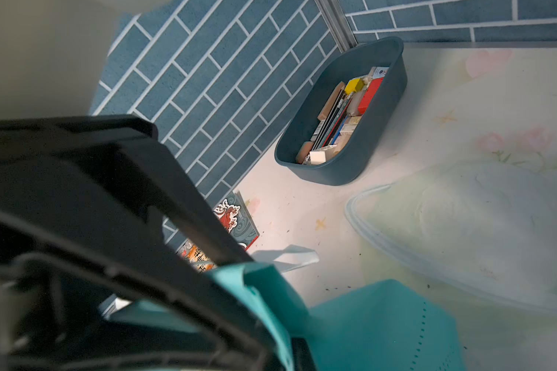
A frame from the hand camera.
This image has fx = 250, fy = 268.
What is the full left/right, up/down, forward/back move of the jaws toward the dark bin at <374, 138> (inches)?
right by 5.4in; up by 0.2in; forward by 12.9in
